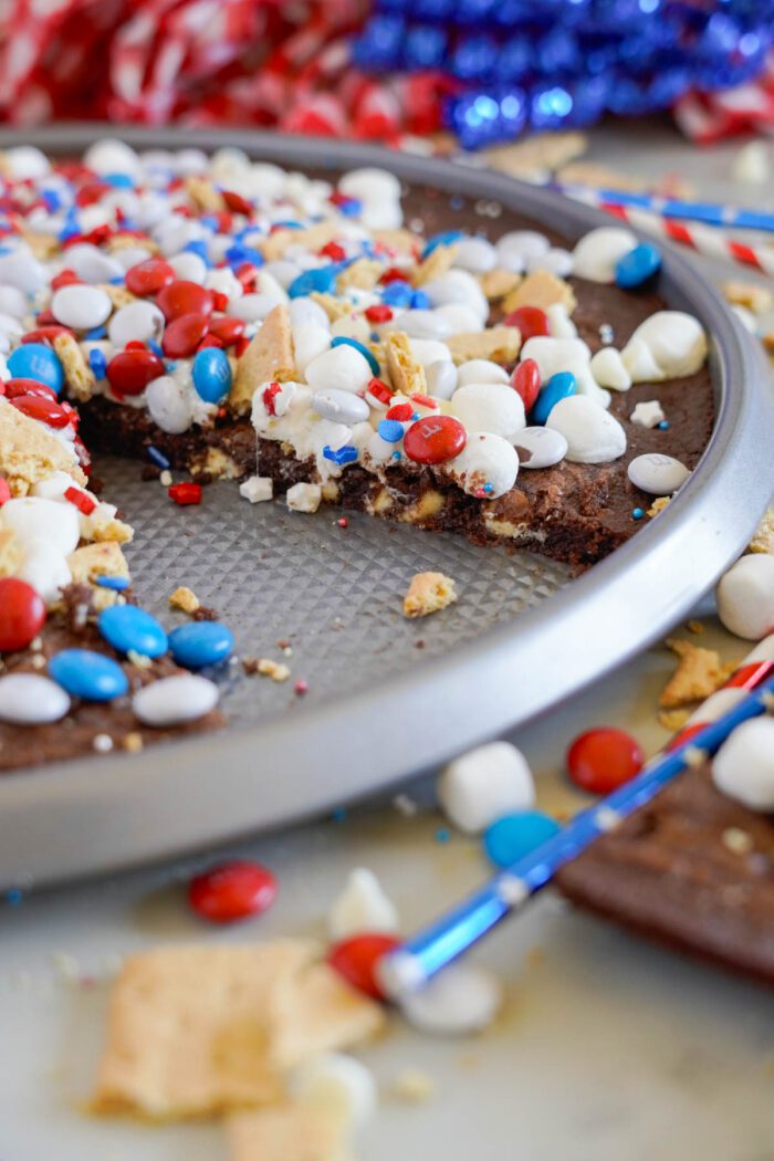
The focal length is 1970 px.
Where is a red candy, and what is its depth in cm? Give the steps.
Position in the image: (232, 891)
Endpoints: (188, 900), (276, 884)
Apparent size = sqrt((276 - 188)^2 + (900 - 884)^2) = 89 px
Actual size: about 1.3 cm
Depth = focal length * actual size / apparent size = 1970 * 1.3 / 89 = 28.8 cm
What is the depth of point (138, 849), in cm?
28.3
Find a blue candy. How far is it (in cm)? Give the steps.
Position in the image: (89, 675)
Endpoints: (49, 662), (127, 688)
Apparent size = sqrt((127 - 49)^2 + (688 - 662)^2) = 82 px
Actual size: about 1.3 cm
Depth = focal length * actual size / apparent size = 1970 * 1.3 / 82 = 31.2 cm
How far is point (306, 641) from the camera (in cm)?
34.5
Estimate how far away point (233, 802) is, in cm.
28.8
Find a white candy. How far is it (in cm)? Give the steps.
Position in the image: (453, 1002)
Endpoints: (404, 1015), (501, 990)
Apparent size = sqrt((501 - 404)^2 + (1015 - 990)^2) = 100 px
Actual size: about 1.4 cm
Depth = focal length * actual size / apparent size = 1970 * 1.4 / 100 = 27.6 cm
